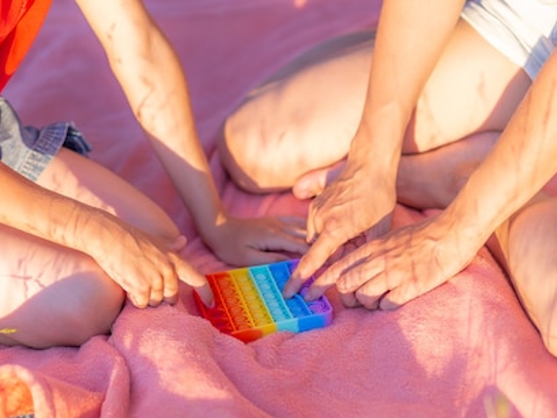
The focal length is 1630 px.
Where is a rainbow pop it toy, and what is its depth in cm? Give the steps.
Location: (260, 302)
Opposite edges: (195, 296), (331, 311)
Apparent size = sqrt((331 - 195)**2 + (311 - 296)**2) = 137 px
Physical size ~ 12.5 cm
Distance from the camera = focal length * physical size / apparent size = 1630 * 12.5 / 137 = 148.7 cm
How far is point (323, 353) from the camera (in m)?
1.436
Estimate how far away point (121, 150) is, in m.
1.778
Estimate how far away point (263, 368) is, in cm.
141.1
